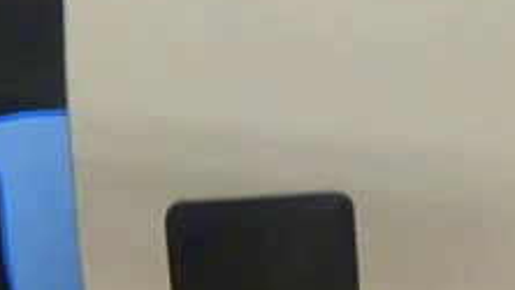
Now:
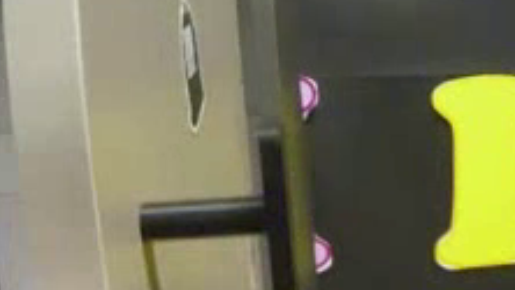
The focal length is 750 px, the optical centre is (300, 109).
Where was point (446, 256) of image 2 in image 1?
out of view
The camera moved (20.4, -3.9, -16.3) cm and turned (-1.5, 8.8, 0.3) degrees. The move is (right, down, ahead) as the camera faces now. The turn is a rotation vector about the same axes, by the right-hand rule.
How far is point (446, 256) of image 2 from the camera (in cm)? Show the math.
Same point in image 1: out of view, so can't triangulate
Depth ≈ 109.6 cm
